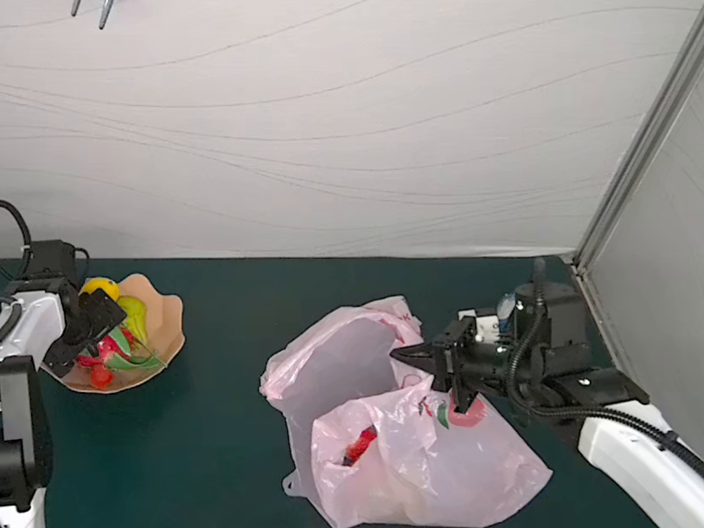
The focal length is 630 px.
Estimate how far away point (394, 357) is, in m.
0.793
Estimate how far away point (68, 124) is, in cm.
104.3
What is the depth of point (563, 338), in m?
0.638
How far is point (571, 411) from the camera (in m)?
0.593
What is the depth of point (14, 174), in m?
1.122
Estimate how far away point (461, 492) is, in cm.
77.3
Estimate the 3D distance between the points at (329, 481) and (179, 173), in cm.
60.2
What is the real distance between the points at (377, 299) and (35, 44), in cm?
63.3
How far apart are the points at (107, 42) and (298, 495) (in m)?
0.720
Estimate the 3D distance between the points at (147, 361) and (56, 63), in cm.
48.0
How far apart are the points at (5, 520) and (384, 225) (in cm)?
88.2
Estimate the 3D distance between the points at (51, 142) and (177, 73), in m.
0.253
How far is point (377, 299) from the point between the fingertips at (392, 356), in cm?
14.0
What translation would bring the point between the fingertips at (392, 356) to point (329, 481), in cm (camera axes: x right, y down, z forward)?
-8.1, 15.8, -0.6
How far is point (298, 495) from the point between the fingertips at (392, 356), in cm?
25.3
